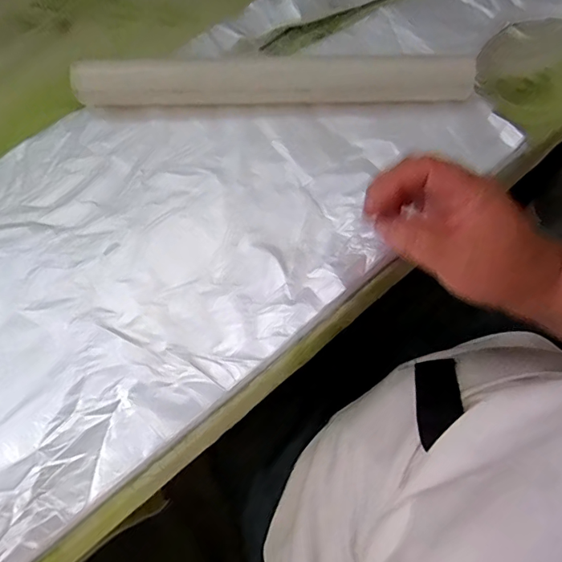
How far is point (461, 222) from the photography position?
0.292 metres

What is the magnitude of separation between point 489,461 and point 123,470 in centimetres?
24.8

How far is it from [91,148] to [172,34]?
0.162 m

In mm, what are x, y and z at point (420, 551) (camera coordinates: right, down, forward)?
(67, 131, 225)

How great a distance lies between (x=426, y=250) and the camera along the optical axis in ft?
0.998

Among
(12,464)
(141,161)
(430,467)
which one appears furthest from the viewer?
(141,161)

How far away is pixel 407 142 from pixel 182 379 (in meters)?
0.291

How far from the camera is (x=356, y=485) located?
0.340 meters

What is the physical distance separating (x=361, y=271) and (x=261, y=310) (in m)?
0.089

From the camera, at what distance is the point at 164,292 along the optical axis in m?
0.389

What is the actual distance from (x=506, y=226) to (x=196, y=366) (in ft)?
0.793

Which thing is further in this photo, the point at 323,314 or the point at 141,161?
the point at 141,161

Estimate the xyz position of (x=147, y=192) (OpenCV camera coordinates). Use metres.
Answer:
(-0.121, -0.080, 0.421)

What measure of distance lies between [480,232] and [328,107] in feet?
0.709

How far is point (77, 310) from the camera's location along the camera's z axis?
0.378 meters

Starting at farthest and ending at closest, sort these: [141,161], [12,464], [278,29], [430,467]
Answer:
1. [278,29]
2. [141,161]
3. [12,464]
4. [430,467]

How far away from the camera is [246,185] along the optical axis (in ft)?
1.380

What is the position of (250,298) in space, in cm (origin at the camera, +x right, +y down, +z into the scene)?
(-2.6, 1.4, 38.6)

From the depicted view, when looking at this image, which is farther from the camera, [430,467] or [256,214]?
[256,214]

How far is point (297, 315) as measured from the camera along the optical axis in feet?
1.234

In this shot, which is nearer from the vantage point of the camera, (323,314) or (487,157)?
(323,314)

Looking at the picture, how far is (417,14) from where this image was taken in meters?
0.476

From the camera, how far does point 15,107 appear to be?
48.1 cm
